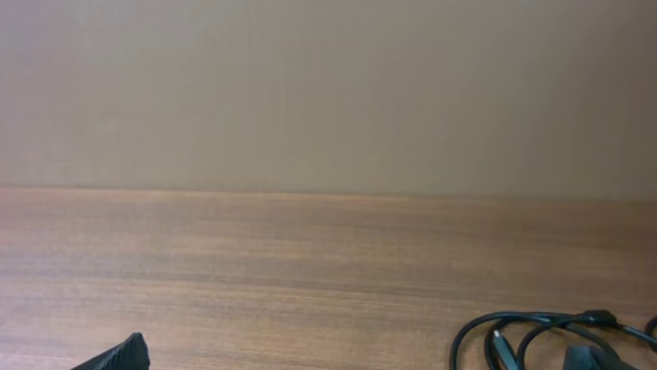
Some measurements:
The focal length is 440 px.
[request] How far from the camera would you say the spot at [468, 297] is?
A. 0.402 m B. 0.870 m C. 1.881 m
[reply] A
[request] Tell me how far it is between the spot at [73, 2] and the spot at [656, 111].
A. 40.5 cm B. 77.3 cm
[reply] B
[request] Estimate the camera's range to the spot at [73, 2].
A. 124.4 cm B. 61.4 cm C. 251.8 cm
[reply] B
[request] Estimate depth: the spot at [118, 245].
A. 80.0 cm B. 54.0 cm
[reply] B
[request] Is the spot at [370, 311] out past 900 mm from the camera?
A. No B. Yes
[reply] A
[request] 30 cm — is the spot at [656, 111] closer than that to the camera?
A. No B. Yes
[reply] A
